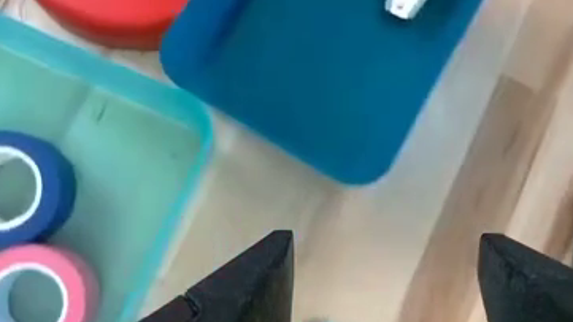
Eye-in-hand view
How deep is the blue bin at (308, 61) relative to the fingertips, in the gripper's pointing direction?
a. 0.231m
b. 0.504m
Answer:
a
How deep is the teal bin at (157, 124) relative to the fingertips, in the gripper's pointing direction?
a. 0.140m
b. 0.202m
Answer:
b
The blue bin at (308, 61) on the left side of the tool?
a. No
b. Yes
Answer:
b
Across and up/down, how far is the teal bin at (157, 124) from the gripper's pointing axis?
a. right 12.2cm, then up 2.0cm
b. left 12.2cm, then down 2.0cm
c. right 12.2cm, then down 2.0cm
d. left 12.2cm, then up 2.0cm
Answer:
b
